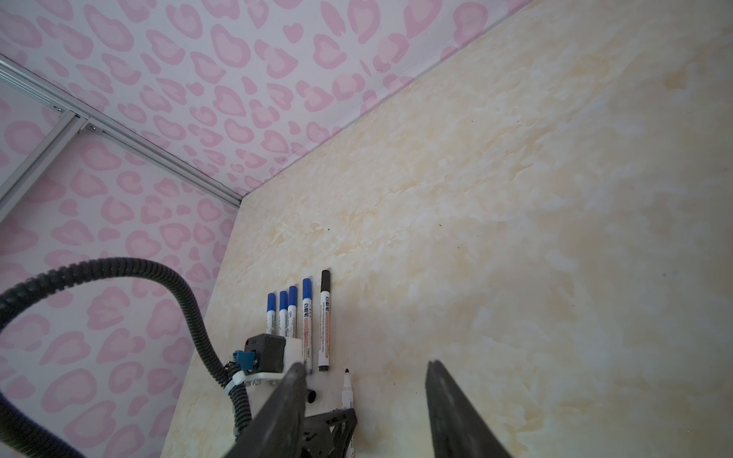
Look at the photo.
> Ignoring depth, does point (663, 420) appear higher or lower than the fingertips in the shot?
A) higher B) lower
B) lower
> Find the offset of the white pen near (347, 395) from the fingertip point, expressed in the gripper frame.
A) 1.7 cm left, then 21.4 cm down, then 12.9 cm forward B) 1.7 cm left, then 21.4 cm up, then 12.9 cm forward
A) 1.7 cm left, then 21.4 cm down, then 12.9 cm forward
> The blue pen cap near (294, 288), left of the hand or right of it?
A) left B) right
A) left
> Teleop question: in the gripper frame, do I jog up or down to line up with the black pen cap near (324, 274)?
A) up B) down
B) down
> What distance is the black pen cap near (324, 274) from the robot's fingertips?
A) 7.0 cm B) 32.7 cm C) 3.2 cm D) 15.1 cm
B) 32.7 cm
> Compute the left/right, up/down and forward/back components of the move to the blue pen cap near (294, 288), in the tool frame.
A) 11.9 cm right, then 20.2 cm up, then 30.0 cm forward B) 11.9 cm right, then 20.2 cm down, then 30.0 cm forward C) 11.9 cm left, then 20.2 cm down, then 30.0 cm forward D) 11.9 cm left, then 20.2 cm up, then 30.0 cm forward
C) 11.9 cm left, then 20.2 cm down, then 30.0 cm forward
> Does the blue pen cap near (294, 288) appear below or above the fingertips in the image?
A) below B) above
B) above
